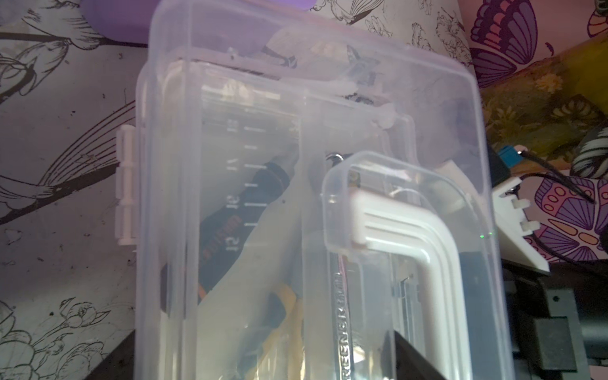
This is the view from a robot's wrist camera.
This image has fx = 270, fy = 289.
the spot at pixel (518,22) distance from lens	54.4 cm
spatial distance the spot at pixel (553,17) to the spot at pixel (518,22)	4.5 cm
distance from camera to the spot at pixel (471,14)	58.4 cm
